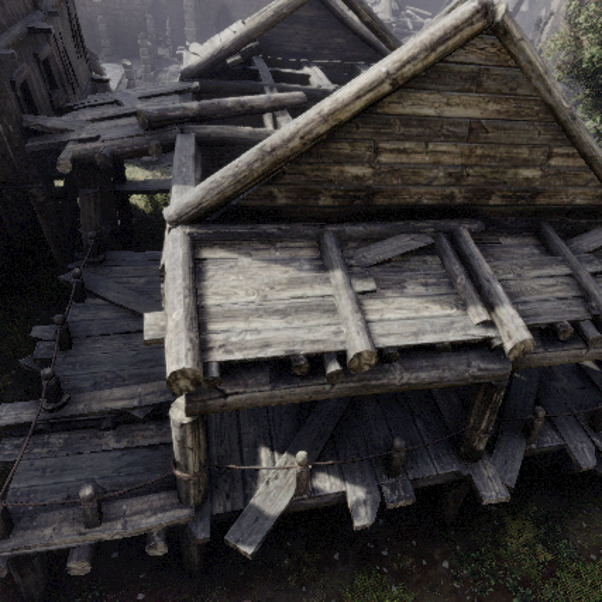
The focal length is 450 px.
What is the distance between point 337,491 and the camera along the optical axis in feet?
22.8

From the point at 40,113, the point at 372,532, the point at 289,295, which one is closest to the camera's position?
the point at 289,295

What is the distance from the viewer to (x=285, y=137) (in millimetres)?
6384

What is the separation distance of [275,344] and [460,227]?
12.6 feet

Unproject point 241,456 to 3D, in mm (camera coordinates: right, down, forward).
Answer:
(-947, 2551, 7390)

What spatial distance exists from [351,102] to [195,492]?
5825 mm

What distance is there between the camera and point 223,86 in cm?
1424

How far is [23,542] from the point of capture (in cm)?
617

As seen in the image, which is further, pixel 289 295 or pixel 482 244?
pixel 482 244

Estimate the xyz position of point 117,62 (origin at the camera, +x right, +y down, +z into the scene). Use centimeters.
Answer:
(-1441, -1890, 3815)

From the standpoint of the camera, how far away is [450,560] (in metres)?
7.73

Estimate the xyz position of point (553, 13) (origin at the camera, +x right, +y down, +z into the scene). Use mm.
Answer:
(31727, -35940, 55653)

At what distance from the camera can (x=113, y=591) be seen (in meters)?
7.37

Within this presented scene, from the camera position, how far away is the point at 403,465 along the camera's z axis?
24.0 ft

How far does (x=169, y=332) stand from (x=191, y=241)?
5.34 feet

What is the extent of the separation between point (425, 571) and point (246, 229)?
6.60m

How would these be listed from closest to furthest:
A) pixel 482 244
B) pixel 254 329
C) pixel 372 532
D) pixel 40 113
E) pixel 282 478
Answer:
pixel 254 329 → pixel 282 478 → pixel 482 244 → pixel 372 532 → pixel 40 113

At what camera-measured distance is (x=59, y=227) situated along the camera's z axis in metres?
12.3

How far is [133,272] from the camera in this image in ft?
37.3

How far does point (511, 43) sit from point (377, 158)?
2.30 meters

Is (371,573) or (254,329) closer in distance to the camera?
(254,329)

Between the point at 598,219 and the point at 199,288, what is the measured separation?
7.40 meters

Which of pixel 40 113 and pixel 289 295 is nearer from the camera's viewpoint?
pixel 289 295
